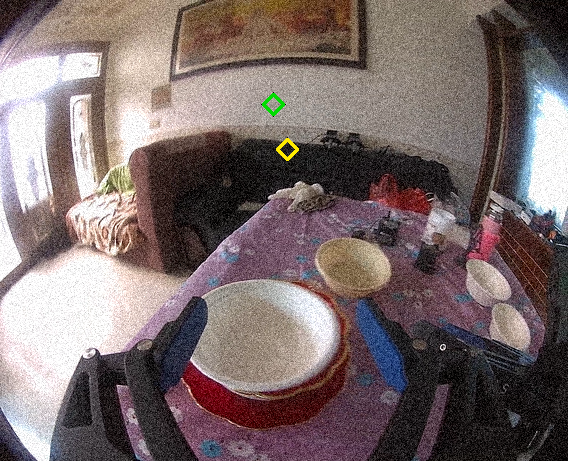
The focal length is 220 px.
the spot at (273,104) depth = 63.8 inches
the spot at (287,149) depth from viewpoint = 62.7 inches
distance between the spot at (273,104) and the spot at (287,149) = 19.0 inches
